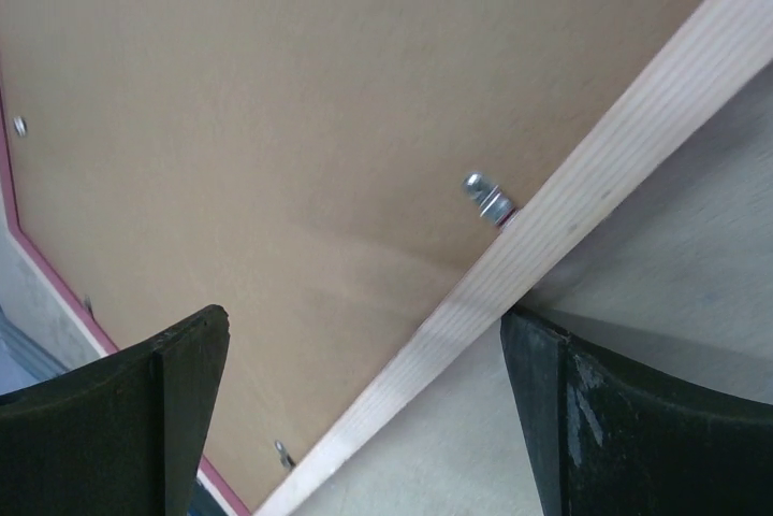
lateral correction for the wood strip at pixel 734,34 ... Right
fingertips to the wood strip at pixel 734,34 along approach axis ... 0.9cm
